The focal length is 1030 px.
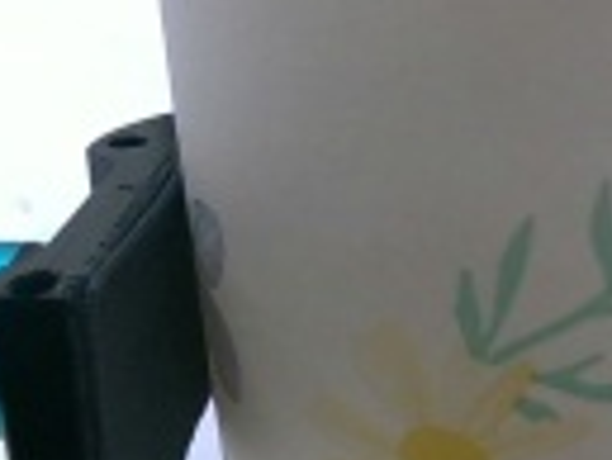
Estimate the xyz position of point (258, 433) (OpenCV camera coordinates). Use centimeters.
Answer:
(-0.4, 1.7, 8.7)

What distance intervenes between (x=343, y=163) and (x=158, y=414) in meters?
0.033

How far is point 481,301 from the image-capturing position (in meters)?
0.067

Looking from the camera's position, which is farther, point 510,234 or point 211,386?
point 211,386

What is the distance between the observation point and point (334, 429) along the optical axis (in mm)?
79

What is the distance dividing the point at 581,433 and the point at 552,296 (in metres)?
0.011

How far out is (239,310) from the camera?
0.082 metres

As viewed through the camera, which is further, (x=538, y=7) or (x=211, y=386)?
(x=211, y=386)

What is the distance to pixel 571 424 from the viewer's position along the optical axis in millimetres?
69

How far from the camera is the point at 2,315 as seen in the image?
7.6 centimetres

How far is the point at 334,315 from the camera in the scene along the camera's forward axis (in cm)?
7.3

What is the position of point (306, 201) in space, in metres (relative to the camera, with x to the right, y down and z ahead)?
(0.000, -0.002, 0.071)

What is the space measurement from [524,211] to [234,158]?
0.023m

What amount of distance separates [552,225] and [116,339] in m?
0.035

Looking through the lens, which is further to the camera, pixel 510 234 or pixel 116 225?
pixel 116 225

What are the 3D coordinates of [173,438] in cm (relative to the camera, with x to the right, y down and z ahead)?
(-1.1, 1.8, 9.2)

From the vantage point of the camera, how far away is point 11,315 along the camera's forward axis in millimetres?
76

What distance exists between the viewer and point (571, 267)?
0.208ft

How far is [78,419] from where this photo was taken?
0.259ft

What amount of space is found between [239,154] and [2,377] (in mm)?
24
